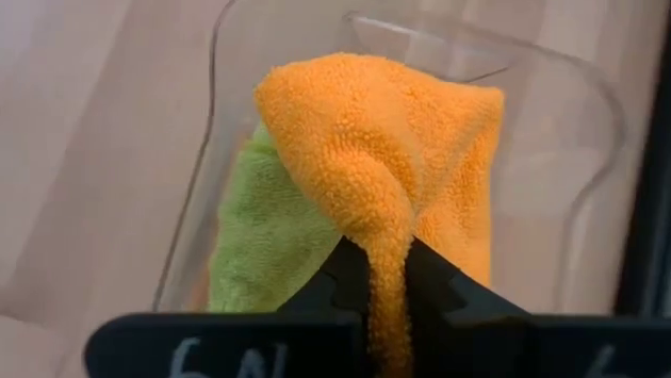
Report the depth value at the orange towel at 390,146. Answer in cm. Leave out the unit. 9.9
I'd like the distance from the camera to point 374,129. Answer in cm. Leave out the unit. 9.8
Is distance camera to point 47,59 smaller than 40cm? yes
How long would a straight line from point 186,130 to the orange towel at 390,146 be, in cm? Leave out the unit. 17.6
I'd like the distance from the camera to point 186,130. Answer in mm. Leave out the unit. 230
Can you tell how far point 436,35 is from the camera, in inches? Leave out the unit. 10.5
